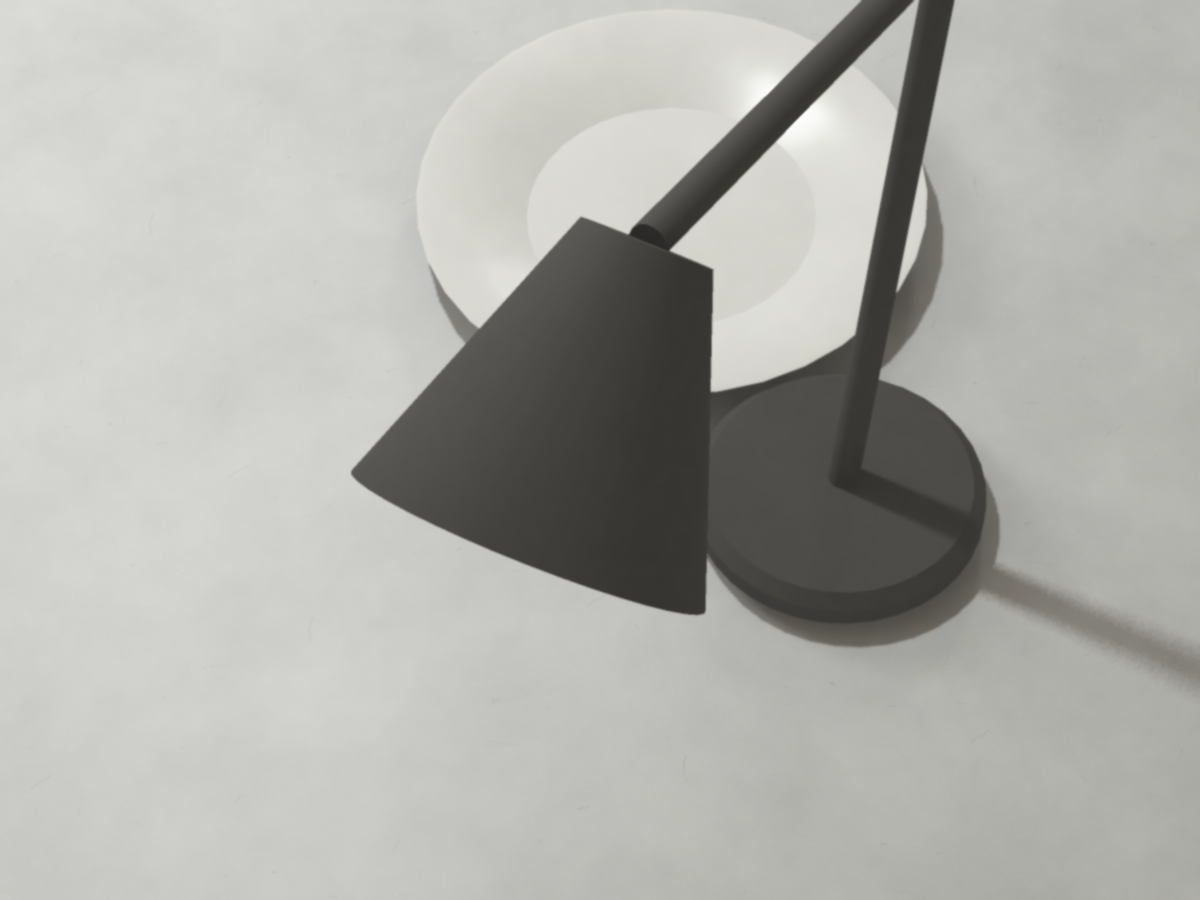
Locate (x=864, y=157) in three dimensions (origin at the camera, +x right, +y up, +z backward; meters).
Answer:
(0.108, 0.119, -1.306)

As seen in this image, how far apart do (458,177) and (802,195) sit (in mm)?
140

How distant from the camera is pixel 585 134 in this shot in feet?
4.356

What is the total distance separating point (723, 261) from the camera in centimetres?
128.5

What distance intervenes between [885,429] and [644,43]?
22.7 cm

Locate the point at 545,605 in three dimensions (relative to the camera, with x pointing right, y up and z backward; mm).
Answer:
(-20, -58, -1192)

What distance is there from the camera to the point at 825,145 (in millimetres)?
1315

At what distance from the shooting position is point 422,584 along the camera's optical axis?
3.933 feet

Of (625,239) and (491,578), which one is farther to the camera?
(491,578)

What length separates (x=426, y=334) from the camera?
4.169 feet

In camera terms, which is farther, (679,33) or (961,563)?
(679,33)

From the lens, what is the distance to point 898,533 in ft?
3.892

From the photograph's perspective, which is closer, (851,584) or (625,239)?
(625,239)

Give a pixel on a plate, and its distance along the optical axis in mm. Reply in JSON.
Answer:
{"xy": [632, 141], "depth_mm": 1325}

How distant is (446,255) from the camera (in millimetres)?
1274

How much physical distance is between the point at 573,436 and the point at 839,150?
0.481 metres

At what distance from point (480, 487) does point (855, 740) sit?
1.110 feet

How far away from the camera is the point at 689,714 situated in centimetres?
116.2
